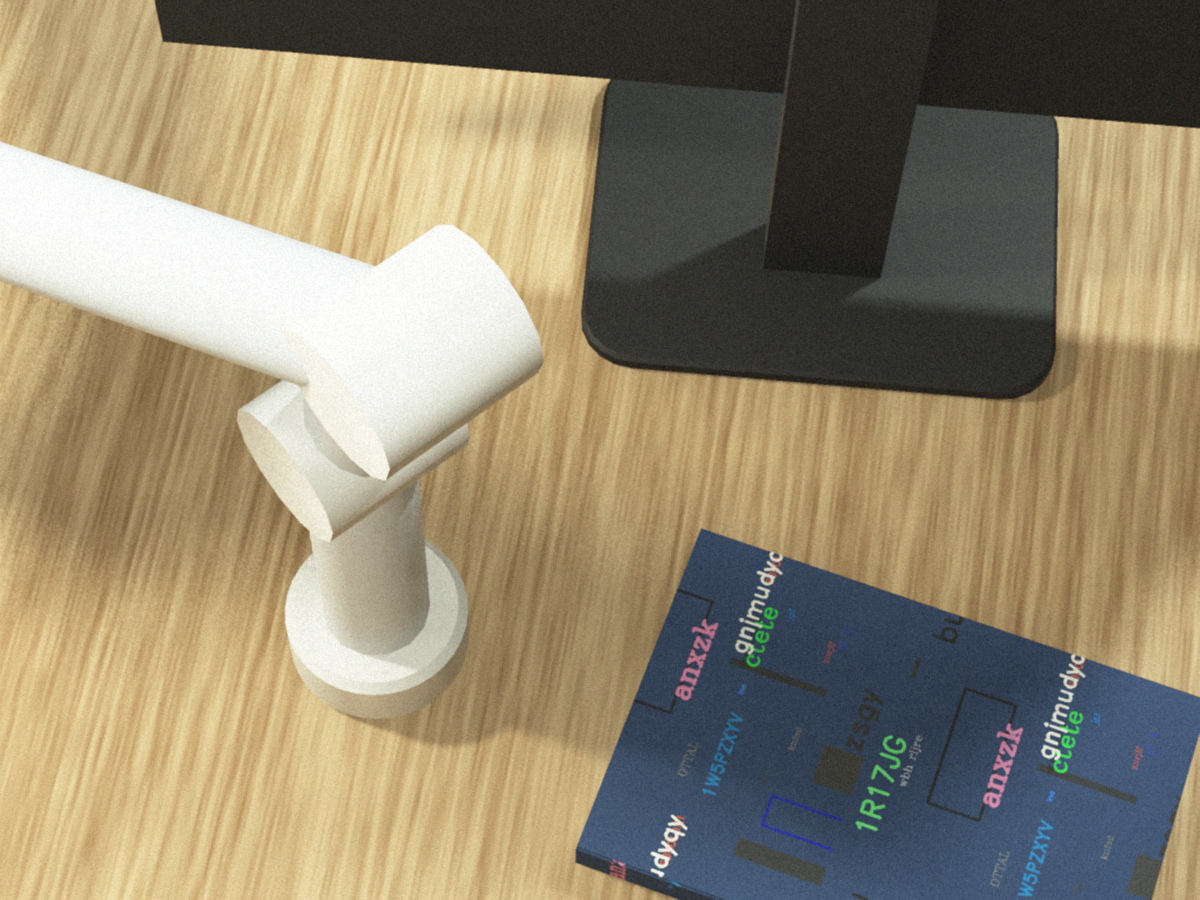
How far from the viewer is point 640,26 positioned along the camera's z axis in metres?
1.19

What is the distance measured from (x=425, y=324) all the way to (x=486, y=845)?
0.35 m

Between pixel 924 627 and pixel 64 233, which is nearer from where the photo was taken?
pixel 64 233

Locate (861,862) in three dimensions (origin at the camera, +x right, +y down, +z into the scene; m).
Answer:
(0.109, 0.172, 1.168)

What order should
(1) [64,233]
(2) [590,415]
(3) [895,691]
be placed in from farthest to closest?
(2) [590,415] → (3) [895,691] → (1) [64,233]

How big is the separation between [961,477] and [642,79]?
0.759 ft

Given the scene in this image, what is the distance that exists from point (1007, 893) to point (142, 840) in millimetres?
364

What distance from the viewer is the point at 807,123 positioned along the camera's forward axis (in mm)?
1200

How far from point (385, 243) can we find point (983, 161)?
0.29m

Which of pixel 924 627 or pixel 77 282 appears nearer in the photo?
pixel 77 282

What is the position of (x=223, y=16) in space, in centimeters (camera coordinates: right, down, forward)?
(-16.3, -18.8, 121.3)

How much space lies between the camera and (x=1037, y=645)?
121.4 cm

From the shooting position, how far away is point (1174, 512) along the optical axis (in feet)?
4.15

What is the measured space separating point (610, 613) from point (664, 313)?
0.15 meters

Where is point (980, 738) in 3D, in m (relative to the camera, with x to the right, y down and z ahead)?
(0.162, 0.123, 1.194)

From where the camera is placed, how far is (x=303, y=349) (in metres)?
0.91

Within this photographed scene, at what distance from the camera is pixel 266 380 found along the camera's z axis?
1.29m

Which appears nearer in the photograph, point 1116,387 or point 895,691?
point 895,691

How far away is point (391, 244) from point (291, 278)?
400 millimetres

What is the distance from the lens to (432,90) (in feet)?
4.47

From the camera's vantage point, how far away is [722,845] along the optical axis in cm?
117.0

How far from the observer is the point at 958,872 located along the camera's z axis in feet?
3.83

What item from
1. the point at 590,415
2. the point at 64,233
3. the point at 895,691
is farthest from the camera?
the point at 590,415
